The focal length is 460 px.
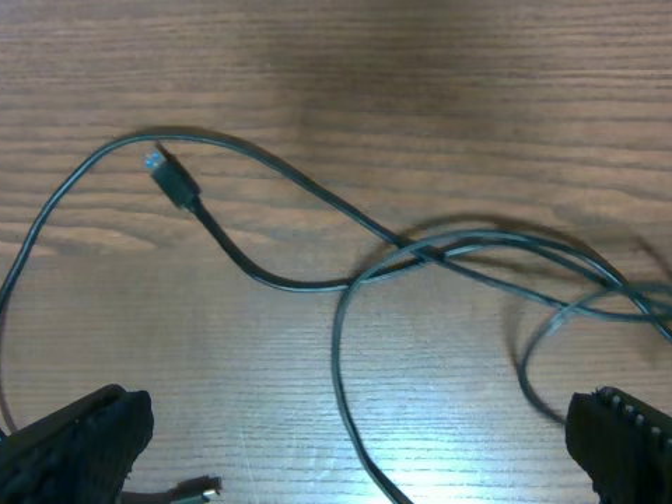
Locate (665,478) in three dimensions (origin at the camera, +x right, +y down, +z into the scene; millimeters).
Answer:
(48, 33, 63)

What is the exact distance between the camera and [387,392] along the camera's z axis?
0.884 feet

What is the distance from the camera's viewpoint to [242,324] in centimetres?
27.6

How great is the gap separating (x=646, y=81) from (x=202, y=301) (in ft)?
0.975

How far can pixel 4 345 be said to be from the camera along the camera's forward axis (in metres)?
0.287

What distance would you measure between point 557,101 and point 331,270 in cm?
16.9

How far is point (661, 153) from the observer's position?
0.847ft

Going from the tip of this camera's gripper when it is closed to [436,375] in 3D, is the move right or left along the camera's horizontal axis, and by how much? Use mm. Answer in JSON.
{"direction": "right", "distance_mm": 55}

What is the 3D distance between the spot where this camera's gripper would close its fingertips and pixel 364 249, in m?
0.180

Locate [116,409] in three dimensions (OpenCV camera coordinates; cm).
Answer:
(-3.9, 2.8, 8.2)

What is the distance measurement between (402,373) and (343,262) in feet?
0.244

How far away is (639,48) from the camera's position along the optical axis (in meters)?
0.260

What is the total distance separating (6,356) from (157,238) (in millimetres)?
118

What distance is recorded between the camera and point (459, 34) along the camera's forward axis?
0.880 ft

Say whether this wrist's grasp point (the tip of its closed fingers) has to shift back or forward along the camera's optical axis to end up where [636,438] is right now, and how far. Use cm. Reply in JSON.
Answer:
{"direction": "back", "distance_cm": 2.4}

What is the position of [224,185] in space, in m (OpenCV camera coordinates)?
(-0.066, -0.040, 0.278)

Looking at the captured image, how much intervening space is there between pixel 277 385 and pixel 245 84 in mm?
182

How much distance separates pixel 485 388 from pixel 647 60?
21.9 cm

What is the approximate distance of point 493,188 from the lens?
0.266 metres

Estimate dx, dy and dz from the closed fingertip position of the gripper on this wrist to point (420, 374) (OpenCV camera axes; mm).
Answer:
(46, 39, 173)

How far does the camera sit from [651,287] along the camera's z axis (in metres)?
0.258

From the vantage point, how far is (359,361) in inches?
10.66
